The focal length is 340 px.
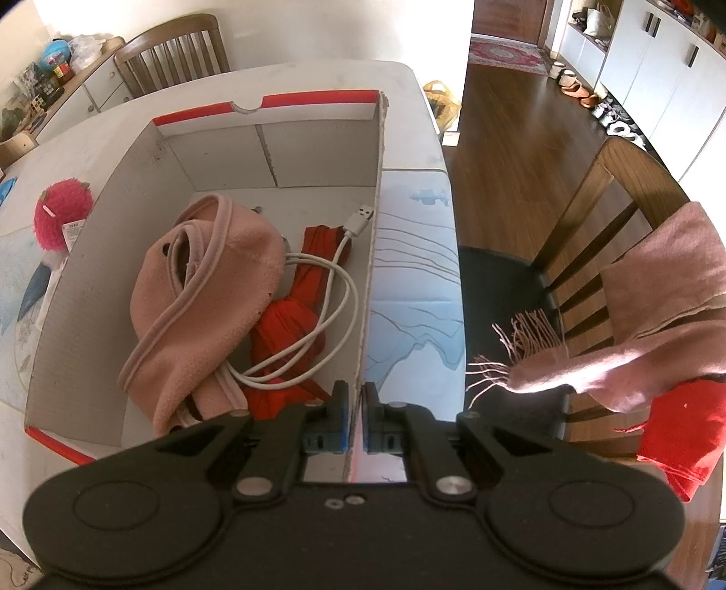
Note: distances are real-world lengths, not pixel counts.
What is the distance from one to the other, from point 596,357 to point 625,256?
0.148 meters

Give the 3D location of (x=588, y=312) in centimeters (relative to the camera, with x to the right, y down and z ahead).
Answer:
(70.6, 0.4, 85.7)

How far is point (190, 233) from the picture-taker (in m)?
0.198

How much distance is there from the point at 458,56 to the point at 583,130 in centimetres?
106.3

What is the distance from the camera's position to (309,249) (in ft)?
0.842

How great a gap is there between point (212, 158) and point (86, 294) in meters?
0.171

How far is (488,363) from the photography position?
1.757 ft

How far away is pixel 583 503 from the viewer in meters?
0.043

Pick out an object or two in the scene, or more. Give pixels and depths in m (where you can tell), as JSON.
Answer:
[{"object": "pink fringed scarf", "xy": [635, 327], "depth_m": 0.340}, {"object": "red cloth", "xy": [681, 436]}, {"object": "coiled white USB cable", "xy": [336, 282]}, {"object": "pink fleece garment", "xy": [200, 291], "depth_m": 0.194}, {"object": "box", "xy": [114, 218], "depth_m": 0.214}, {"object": "wooden chair", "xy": [604, 218]}]

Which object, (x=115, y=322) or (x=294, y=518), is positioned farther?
(x=115, y=322)

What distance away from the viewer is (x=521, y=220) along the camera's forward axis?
1150 millimetres

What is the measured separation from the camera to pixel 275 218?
11.82 inches

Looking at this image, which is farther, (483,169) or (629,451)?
(483,169)

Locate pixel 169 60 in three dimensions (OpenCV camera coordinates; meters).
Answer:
(-0.682, -0.913, 0.833)

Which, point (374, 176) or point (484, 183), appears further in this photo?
point (484, 183)

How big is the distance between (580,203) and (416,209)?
1.192 ft

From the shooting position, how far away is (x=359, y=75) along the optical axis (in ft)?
1.328

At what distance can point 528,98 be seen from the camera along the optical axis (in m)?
1.540
